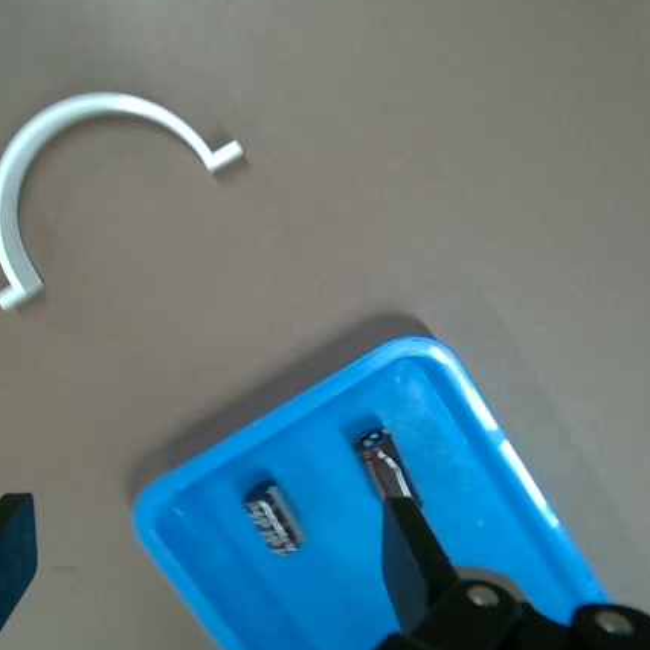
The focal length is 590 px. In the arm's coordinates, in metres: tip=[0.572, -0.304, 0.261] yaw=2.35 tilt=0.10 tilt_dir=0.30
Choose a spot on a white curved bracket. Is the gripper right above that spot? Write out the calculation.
White curved bracket: at (74, 110)
Where the gripper would land: (248, 325)
Error right in the picture ≈ -0.110 m
Error up in the picture ≈ 0.149 m
Picture right, in the arm's axes = (cos(yaw), sin(yaw)) = (cos(2.35), sin(2.35)) = (-0.703, 0.711)
Picture up, in the arm's axes = (-sin(yaw), cos(yaw)) = (-0.711, -0.703)
Move = error right · picture right + error up · picture up = -0.110 · (-0.703, 0.711) + 0.149 · (-0.711, -0.703) = (-0.029, -0.183) m
New position = tip + move = (0.572, -0.304) + (-0.029, -0.183) = (0.543, -0.487) m
Distance to move = √((-0.029)² + (-0.183)²) = 0.185 m
Lined up (within 0.02 m)? 0.185 ≥ 0.02, so no
